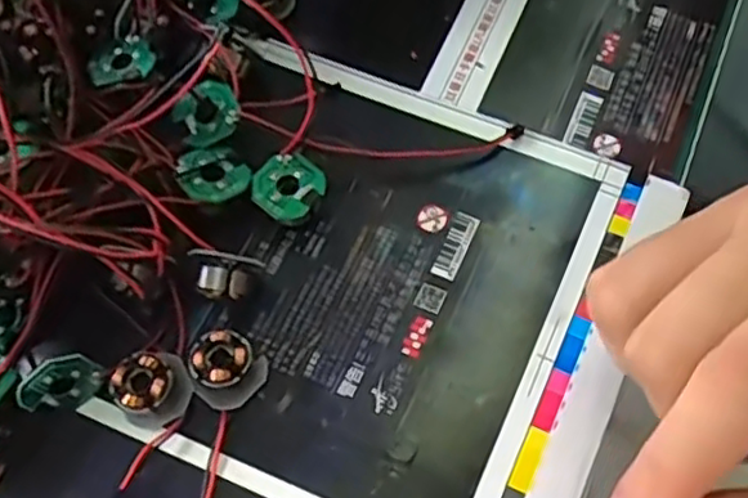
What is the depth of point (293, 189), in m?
0.230
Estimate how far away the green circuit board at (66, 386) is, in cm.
21.0
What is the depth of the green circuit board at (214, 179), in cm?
23.1
